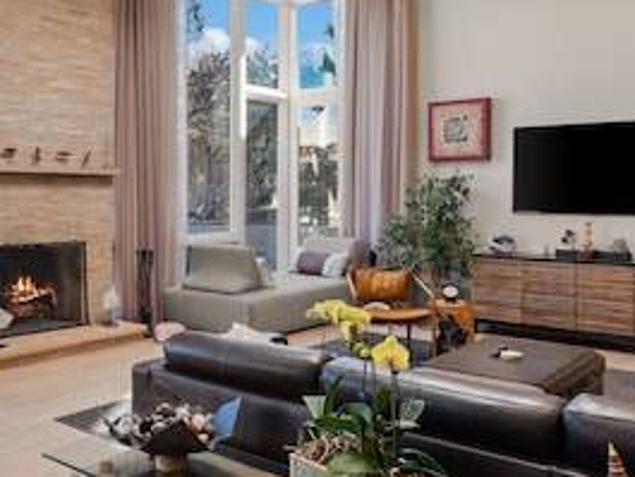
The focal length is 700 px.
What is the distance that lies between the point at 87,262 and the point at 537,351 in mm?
3568

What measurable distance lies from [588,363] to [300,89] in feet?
17.1

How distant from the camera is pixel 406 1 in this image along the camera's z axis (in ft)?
23.3

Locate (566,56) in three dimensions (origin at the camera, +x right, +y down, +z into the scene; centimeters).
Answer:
(212, -161, 647)

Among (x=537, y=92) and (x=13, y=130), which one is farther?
(x=537, y=92)

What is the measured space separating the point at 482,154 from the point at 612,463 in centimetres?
564

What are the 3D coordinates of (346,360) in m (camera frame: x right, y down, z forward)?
(0.07, 0.37, 2.25)

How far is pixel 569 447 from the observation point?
1.79 m

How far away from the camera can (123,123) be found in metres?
5.95

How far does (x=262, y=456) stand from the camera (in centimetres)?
231

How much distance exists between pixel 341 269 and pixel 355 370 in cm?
491

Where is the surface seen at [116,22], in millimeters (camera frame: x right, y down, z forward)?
(-1770, -1890, 5864)

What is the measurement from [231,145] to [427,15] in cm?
238

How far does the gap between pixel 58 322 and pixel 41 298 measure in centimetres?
25

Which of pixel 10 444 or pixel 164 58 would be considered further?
pixel 164 58

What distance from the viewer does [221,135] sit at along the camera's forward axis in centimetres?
741

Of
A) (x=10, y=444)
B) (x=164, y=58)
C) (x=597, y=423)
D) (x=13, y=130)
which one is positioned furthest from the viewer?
(x=164, y=58)

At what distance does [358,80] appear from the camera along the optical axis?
7.43 metres

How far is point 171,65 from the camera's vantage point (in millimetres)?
6392

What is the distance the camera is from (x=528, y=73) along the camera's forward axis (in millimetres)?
6660

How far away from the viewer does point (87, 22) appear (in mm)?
5626

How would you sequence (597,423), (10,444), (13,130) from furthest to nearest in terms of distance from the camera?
(13,130) > (10,444) > (597,423)

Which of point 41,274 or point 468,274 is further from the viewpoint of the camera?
point 468,274
